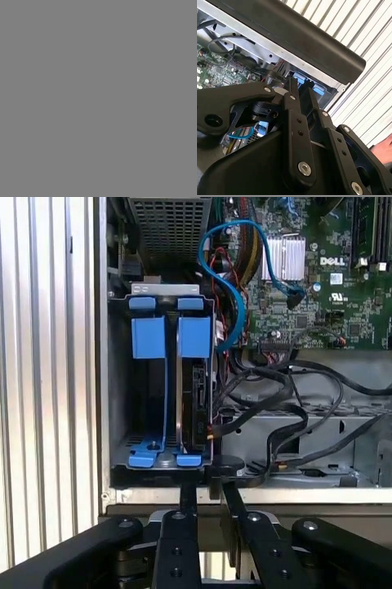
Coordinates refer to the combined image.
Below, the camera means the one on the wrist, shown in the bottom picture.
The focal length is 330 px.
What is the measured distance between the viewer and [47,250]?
1.157 feet

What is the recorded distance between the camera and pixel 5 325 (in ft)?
1.163

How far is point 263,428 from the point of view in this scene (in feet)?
0.918

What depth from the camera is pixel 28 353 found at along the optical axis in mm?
358

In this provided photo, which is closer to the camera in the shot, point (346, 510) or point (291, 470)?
point (346, 510)

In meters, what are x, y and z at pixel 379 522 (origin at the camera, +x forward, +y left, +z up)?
(0.216, -0.121, -0.086)

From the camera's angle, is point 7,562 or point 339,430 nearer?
point 339,430

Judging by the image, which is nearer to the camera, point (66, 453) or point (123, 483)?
point (123, 483)

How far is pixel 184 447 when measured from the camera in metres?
0.224

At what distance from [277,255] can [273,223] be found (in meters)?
0.035

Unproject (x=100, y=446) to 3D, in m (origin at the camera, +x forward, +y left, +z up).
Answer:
(0.205, 0.062, -0.034)

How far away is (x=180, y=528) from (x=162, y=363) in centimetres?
26.4

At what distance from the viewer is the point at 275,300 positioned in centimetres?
35.0

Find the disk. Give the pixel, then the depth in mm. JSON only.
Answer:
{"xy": [198, 401], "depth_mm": 222}

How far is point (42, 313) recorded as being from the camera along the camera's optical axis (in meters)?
0.357

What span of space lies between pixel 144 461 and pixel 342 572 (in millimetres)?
145

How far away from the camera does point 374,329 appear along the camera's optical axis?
0.361 meters

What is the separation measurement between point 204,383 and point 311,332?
18.9 centimetres
